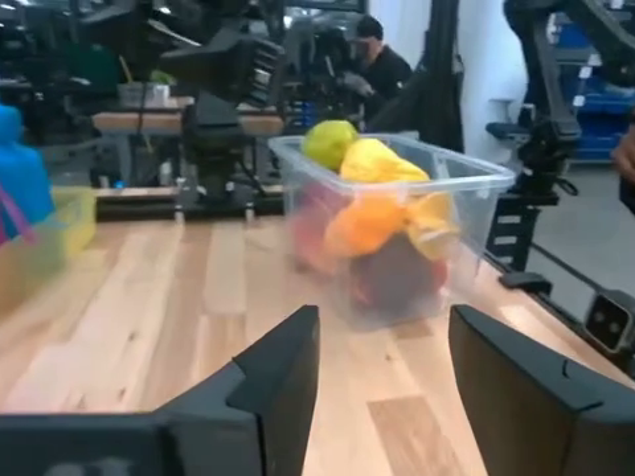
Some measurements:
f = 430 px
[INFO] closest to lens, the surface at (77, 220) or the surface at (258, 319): The surface at (258, 319).
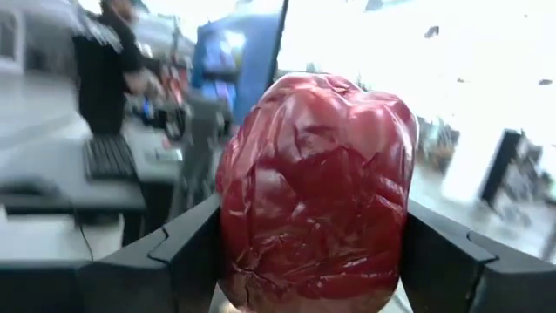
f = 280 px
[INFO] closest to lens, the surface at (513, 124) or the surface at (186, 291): The surface at (186, 291).
